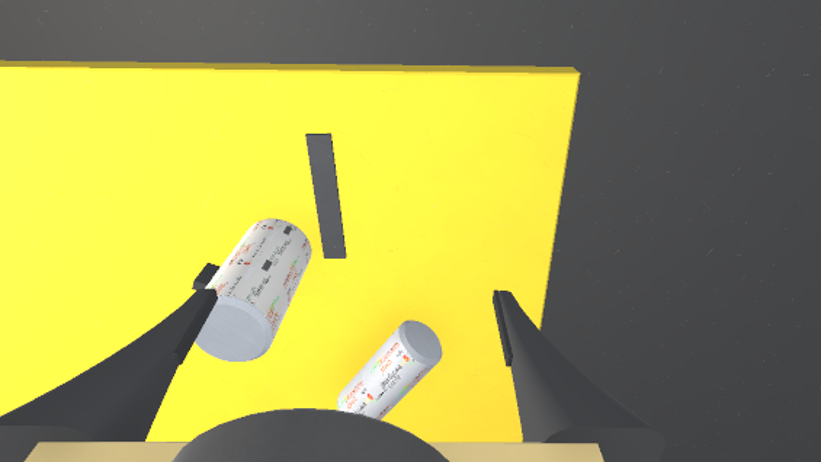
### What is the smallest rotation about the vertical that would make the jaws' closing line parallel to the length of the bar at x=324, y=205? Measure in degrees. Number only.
87

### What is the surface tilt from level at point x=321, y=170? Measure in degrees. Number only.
0

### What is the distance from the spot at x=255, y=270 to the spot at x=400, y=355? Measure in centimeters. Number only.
16.9

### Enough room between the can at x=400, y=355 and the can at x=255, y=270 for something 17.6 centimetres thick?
No.

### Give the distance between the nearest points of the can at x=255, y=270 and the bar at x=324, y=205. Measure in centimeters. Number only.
1.1

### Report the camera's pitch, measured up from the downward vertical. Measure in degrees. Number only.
32

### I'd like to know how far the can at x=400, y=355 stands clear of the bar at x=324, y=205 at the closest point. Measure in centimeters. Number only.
8.9

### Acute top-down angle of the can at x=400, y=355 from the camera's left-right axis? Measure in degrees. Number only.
56

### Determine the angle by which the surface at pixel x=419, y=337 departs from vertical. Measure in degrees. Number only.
0

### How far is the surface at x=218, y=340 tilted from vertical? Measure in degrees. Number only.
90

